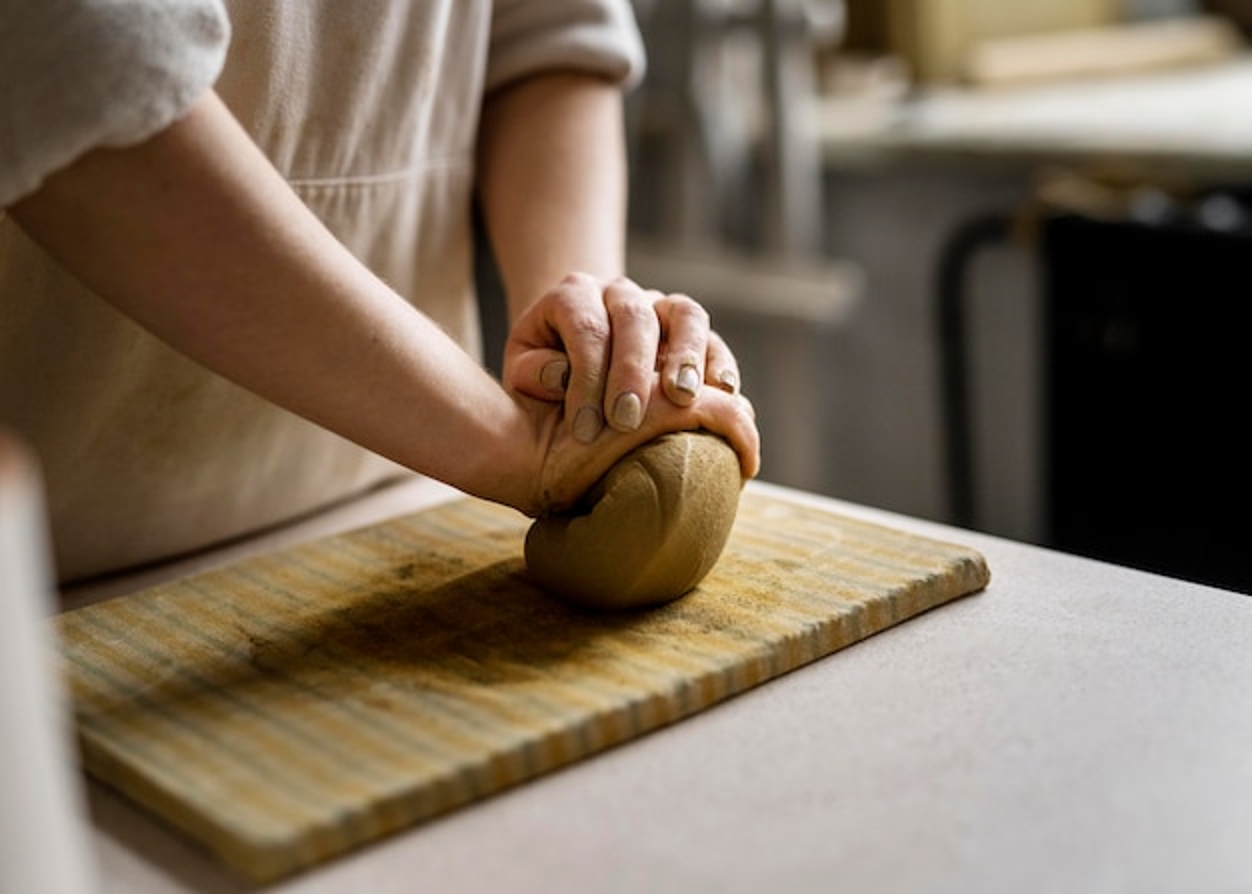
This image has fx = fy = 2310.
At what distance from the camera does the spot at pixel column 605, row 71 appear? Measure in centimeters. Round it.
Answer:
116cm
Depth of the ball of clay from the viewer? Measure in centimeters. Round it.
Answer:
95cm
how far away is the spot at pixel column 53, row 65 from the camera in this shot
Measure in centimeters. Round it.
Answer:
84cm
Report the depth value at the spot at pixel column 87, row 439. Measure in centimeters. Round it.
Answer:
103cm
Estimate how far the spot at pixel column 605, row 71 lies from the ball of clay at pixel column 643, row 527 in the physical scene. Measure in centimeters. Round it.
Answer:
31cm
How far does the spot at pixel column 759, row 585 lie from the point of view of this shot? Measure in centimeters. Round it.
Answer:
99cm
